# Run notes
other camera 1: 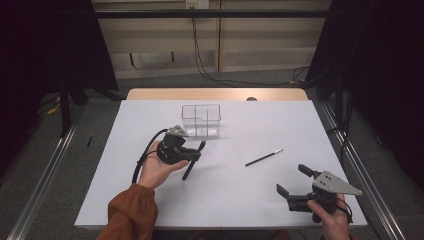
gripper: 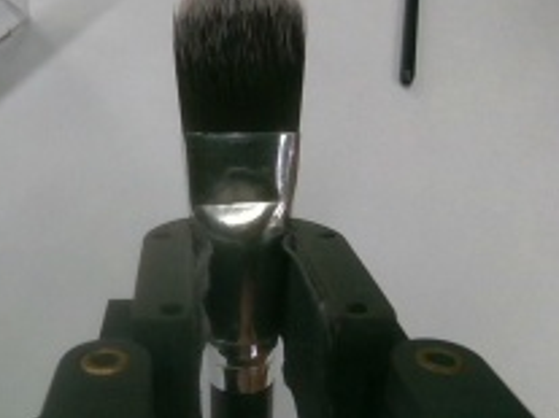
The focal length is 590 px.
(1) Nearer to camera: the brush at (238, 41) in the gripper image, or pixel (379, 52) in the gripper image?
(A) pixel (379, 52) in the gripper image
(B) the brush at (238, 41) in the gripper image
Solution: B
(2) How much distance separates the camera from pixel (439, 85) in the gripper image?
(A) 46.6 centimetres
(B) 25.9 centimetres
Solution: B
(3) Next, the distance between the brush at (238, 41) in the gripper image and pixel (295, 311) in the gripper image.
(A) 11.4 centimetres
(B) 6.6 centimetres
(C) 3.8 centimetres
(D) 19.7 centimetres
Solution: C
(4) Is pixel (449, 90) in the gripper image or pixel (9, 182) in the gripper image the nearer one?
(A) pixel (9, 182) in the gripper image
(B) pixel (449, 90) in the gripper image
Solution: A
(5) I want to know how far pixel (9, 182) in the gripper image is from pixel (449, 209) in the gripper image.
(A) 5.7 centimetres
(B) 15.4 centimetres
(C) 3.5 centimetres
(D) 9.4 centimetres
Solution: B
